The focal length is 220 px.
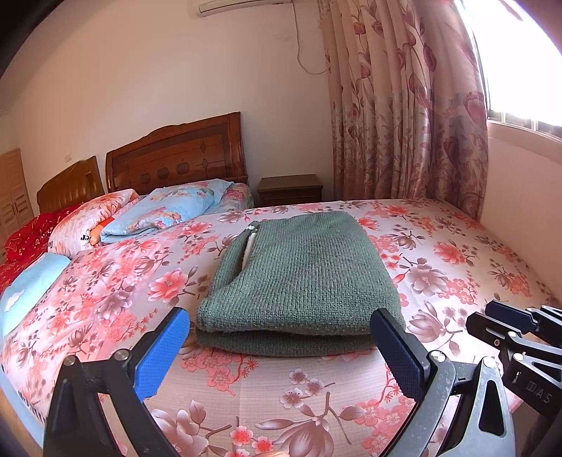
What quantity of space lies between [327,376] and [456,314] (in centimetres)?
19.6

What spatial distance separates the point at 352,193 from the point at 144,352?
1.409 metres

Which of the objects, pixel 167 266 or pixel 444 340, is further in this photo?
pixel 167 266

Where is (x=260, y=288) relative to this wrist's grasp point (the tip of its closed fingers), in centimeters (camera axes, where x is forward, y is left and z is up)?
(7.3, 1.8, -0.7)

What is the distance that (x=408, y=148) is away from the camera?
0.551 metres

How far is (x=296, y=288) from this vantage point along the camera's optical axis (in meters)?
0.200

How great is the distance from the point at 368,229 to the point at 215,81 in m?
1.786

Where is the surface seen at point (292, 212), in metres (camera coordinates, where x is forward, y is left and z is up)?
(0.537, -0.033, 0.082)

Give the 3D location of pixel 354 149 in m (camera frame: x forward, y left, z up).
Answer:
(1.172, -0.463, 0.582)

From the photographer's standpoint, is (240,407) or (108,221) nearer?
(240,407)

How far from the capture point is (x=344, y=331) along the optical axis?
0.174 meters

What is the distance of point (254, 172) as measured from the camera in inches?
70.58

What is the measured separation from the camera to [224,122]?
1.499 meters

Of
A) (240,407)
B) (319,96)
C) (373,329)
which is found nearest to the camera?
(373,329)

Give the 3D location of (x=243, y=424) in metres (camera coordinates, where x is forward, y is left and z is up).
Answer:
(0.144, 0.032, -0.162)

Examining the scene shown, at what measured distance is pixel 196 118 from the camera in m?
1.529

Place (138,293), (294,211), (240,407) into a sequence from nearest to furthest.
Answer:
1. (240,407)
2. (138,293)
3. (294,211)

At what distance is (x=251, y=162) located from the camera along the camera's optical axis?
1.747 meters

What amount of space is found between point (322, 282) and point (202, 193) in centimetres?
115.0

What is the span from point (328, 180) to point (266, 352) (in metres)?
1.787

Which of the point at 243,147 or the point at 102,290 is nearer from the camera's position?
the point at 102,290

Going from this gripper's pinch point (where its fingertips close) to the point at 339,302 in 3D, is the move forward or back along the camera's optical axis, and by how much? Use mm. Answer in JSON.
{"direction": "forward", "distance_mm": 50}

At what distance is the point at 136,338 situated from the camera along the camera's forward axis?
0.754 ft

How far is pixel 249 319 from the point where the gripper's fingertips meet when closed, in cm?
5.9

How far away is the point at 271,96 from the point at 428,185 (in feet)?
4.772

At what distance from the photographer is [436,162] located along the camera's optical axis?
52.8cm

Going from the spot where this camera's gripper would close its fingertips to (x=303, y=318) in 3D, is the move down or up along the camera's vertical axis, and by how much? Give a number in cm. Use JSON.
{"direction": "down", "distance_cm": 2.7}
